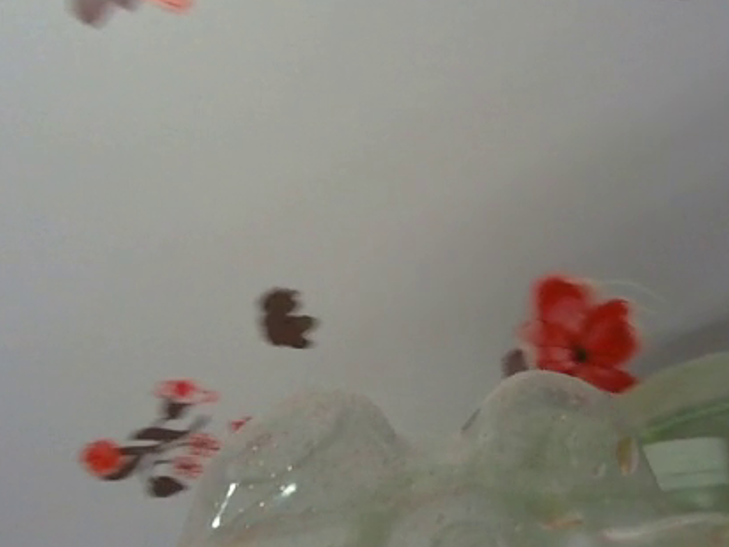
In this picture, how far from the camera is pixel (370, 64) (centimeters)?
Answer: About 33.5 cm from the camera.
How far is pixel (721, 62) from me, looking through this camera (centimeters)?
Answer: Estimated at 32.3 cm.
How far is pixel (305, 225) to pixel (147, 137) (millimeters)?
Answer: The distance is about 87 mm.
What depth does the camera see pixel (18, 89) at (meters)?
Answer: I'd estimate 0.350 m.
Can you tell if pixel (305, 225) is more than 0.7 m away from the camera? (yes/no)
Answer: No
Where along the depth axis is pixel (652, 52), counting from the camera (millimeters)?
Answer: Around 323 mm.
